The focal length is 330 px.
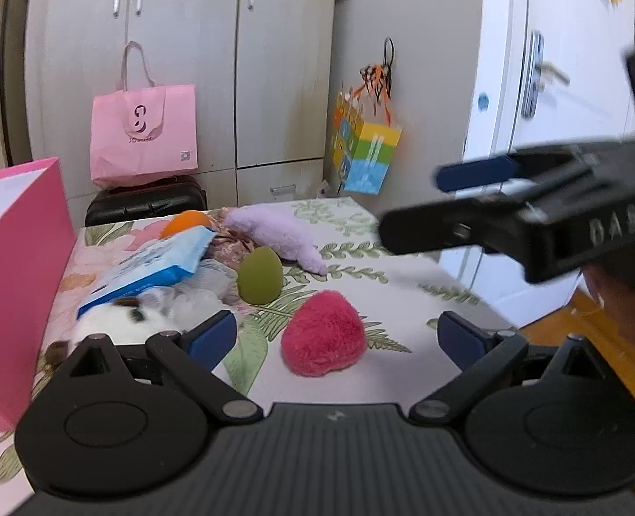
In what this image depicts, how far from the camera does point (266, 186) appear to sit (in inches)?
45.53

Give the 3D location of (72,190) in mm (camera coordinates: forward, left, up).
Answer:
(808, 778, 198)

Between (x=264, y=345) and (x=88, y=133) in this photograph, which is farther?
(x=88, y=133)

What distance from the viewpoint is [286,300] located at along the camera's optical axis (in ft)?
0.94

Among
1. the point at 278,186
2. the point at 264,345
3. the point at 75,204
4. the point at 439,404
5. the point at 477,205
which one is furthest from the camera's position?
the point at 278,186

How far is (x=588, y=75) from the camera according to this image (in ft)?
1.93

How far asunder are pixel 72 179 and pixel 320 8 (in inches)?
38.99

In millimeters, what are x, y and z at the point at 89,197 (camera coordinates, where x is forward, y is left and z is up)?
(849, 729, 178)

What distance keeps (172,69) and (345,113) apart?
54.0 centimetres

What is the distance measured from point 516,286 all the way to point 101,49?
148.7 cm

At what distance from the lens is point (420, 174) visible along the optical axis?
0.75m

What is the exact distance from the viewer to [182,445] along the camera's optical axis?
0.05 m

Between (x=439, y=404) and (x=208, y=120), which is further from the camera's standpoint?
(x=208, y=120)

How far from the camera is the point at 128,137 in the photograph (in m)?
0.74

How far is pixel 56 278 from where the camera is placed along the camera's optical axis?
0.26 m

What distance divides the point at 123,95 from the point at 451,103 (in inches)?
33.53

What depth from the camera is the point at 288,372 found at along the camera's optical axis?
0.22 m

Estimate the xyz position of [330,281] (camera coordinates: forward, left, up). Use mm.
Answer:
(312, -12, -22)

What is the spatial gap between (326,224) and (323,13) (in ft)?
3.04

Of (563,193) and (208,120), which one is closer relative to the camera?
(563,193)

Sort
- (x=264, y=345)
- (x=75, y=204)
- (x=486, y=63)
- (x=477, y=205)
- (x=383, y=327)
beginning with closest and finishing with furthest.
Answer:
(x=477, y=205) < (x=264, y=345) < (x=383, y=327) < (x=486, y=63) < (x=75, y=204)

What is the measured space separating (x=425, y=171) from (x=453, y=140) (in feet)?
0.38

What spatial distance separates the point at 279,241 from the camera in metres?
0.30
